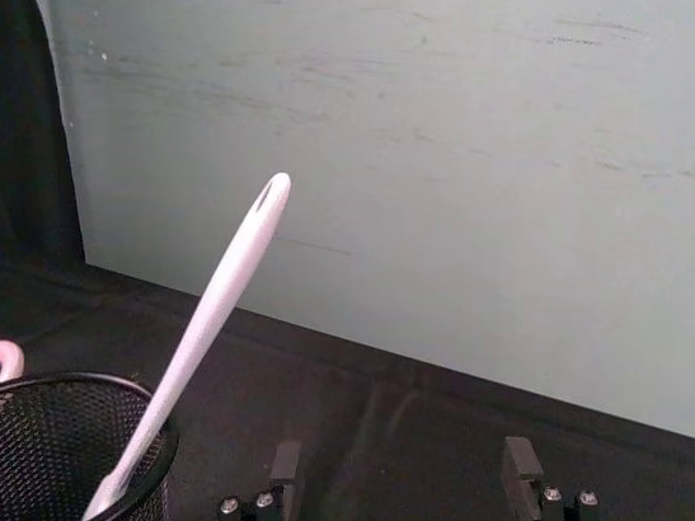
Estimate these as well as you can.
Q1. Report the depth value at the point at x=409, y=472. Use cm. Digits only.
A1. 31.3

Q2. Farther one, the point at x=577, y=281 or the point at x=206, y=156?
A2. point at x=206, y=156

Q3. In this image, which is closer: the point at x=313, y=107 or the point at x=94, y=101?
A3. point at x=313, y=107

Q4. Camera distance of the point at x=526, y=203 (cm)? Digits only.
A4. 64.3

